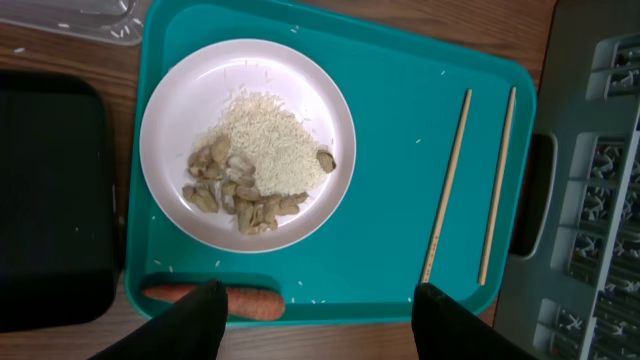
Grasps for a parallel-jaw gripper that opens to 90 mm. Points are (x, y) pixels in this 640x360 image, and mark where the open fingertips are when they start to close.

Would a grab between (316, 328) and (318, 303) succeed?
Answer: Yes

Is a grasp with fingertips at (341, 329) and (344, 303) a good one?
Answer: No

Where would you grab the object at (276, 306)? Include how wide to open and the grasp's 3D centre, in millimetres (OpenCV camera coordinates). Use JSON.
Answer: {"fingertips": [[309, 326], [313, 305]], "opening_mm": 25, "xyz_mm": [-10, 142, 340]}

